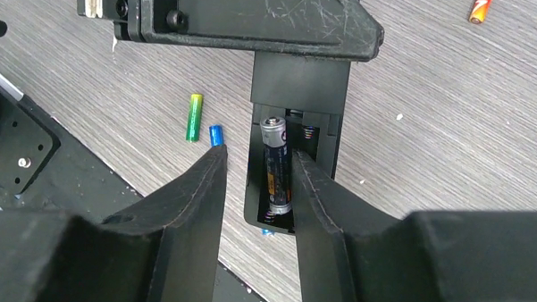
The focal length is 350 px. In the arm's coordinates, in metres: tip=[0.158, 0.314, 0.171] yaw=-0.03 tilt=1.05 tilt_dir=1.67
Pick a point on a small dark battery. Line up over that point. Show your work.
Small dark battery: pixel (273, 128)
Spot straight below the gripper: (257, 157)
Error right in the picture: about 0.010 m
Error up in the picture: about 0.011 m
Picture right, in the arm's axes = (cos(yaw), sin(yaw)) = (cos(-0.03), sin(-0.03)) = (1.000, -0.030)
Picture up, in the arm's axes = (-sin(yaw), cos(yaw)) = (0.030, 1.000)
Move = error right * picture right + error up * picture up = 0.010 * (1.000, -0.030) + 0.011 * (0.030, 1.000) = (0.010, 0.011) m
New position = tip + move = (0.158, 0.314) + (0.010, 0.011) = (0.168, 0.325) m
Length of the move = sqrt(0.010^2 + 0.011^2) = 0.015 m
Already lined up (within 0.02 m)? 0.015 < 0.02, so yes
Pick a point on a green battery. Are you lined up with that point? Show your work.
Green battery: pixel (196, 105)
Spot straight below the gripper: (257, 157)
Error right in the picture: about -0.091 m
Error up in the picture: about 0.051 m
Picture right, in the arm's axes = (cos(yaw), sin(yaw)) = (cos(-0.03), sin(-0.03)) = (1.000, -0.030)
Picture up, in the arm's axes = (-sin(yaw), cos(yaw)) = (0.030, 1.000)
Move = error right * picture right + error up * picture up = -0.091 * (1.000, -0.030) + 0.051 * (0.030, 1.000) = (-0.089, 0.054) m
New position = tip + move = (0.158, 0.314) + (-0.089, 0.054) = (0.069, 0.368) m
Length of the move = sqrt((-0.089)^2 + 0.054^2) = 0.104 m
Lined up (within 0.02 m)? 0.104 >= 0.02, so no
